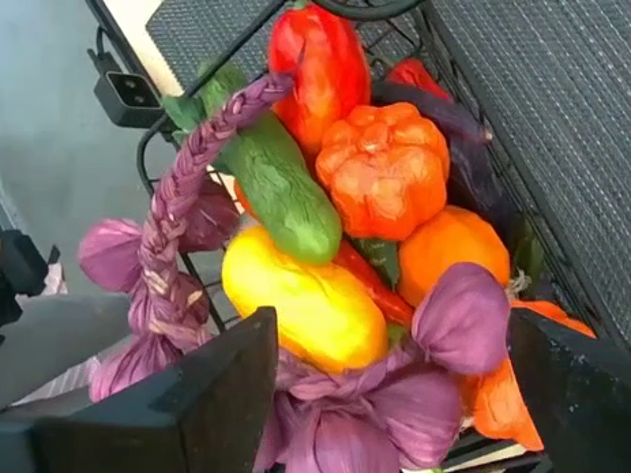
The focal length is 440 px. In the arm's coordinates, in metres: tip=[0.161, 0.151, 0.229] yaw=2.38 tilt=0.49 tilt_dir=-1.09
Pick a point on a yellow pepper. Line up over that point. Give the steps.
Yellow pepper: pixel (307, 292)
Going straight down, the gripper lands at: (520, 212)
Offset right in the image ~ -0.081 m
Offset up in the image ~ -0.026 m
Image right, in the arm's axes = (cos(yaw), sin(yaw)) = (cos(2.38), sin(2.38)) = (-0.724, 0.690)
Image up, in the arm's axes = (-sin(yaw), cos(yaw)) = (-0.690, -0.724)
Move = offset right * image right + offset up * image up = -0.081 * (-0.724, 0.690) + (-0.026) * (-0.690, -0.724) = (0.077, -0.037) m
Target = tip + move = (0.161, 0.151) + (0.077, -0.037) = (0.238, 0.114) m
Distance to move = sqrt(0.077**2 + (-0.037)**2) = 0.085 m
Lined up to begin with (within 0.02 m)? 0.085 >= 0.02, so no
